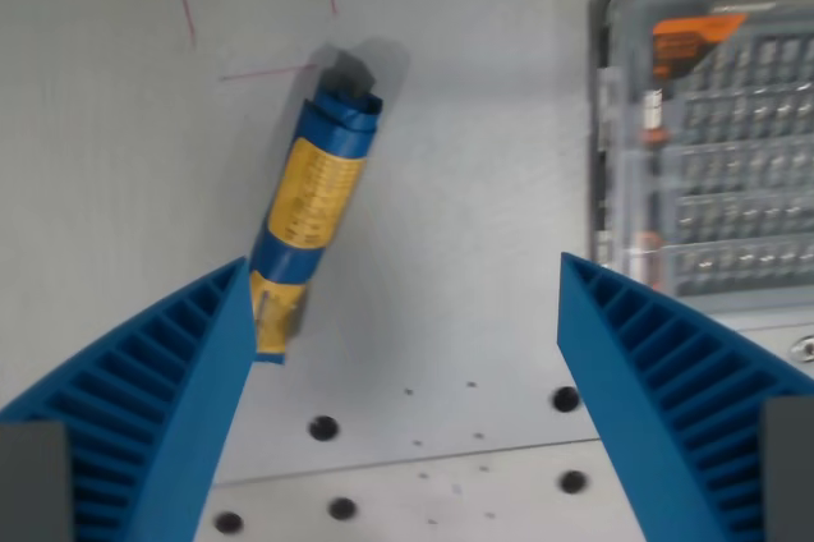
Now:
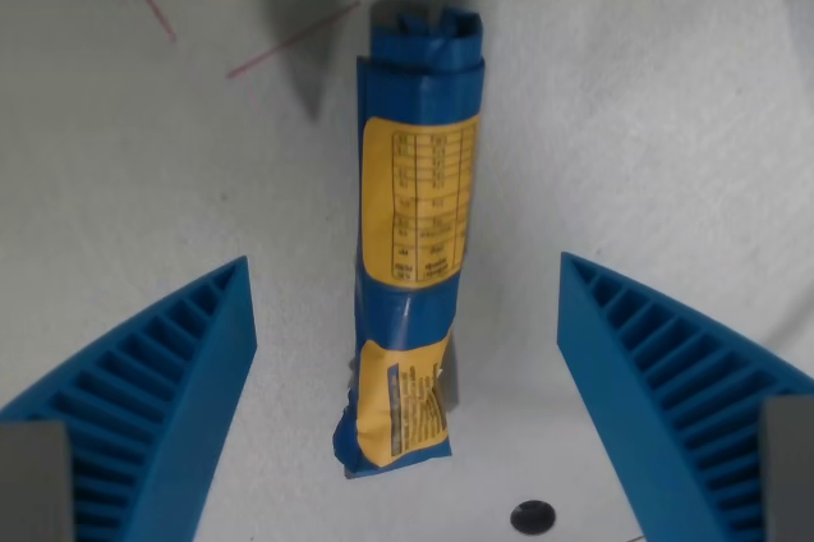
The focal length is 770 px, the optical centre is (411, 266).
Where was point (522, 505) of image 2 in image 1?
[318, 418]
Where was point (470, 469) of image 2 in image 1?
[292, 383]
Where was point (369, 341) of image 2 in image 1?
[256, 271]
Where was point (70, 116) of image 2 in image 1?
[110, 69]
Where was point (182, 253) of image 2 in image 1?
[149, 177]
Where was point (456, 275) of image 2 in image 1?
[323, 248]
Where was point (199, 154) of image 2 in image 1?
[185, 120]
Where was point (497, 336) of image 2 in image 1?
[337, 298]
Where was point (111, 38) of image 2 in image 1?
[156, 33]
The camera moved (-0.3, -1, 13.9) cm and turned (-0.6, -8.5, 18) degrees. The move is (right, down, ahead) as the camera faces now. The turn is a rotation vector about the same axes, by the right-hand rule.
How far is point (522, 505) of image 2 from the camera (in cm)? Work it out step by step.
In image 1: (318, 418)
Lens distortion: small
With the camera's turn undone = (318, 418) rotated by (0.6, 8.5, -18) degrees = (481, 413)
Disparity in y = 413 - 505 = -92 px
Pixels from centre = 413 - 266 = 147 px
Depth = (focal length × move down - pixels from centre × move ahead) / disparity = (770 × (-1) - 147 × 13.9) / (-92) = (-770 - 2043.3) / (-92) = -2813.3 / (-92) = 30.6 cm
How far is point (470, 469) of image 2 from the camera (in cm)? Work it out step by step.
In image 1: (292, 383)
Lens distortion: small
With the camera's turn undone = (292, 383) rotated by (0.6, 8.5, -18) degrees = (446, 387)
Disparity in y = 387 - 469 = -82 px
Pixels from centre = 387 - 266 = 121 px
Depth = (focal length × move down - pixels from centre × move ahead) / disparity = (770 × (-1) - 121 × 13.9) / (-82) = (-770 - 1681.9) / (-82) = -2451.9 / (-82) = 29.9 cm
